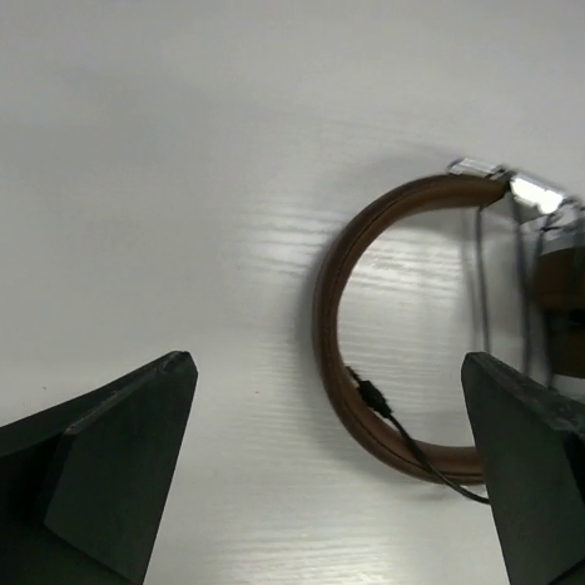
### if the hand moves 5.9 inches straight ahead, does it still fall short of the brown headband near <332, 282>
No.

